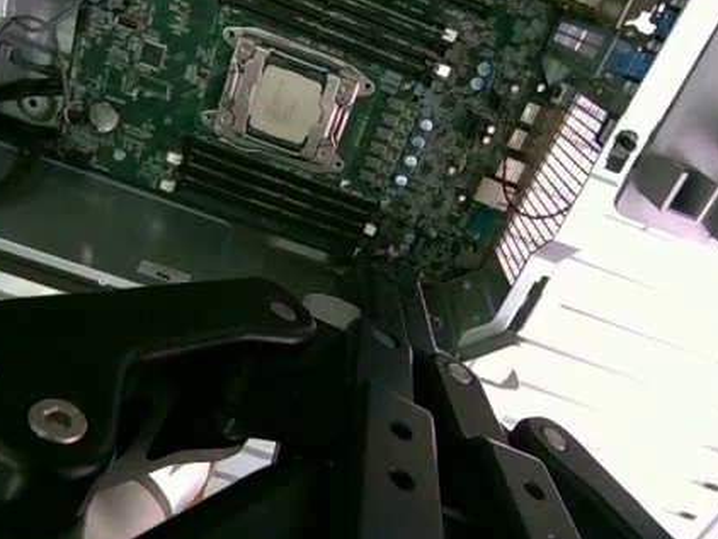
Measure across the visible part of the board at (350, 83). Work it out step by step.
Physical span ≈ 29.8 cm
Endpoints: (74, 41), (527, 110)
Span in the image = √((527 - 74)² + (110 - 41)²) = 458 px
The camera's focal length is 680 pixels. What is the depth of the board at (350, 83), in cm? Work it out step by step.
Depth = focal length · physical span / span in the image = 680 · 29.8 / 458 = 44.2 cm
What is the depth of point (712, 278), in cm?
52.5
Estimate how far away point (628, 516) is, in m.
0.106
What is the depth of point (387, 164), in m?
0.466
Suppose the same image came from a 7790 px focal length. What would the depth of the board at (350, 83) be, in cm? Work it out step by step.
Depth = focal length · physical span / span in the image = 7790 · 29.8 / 458 = 506.9 cm
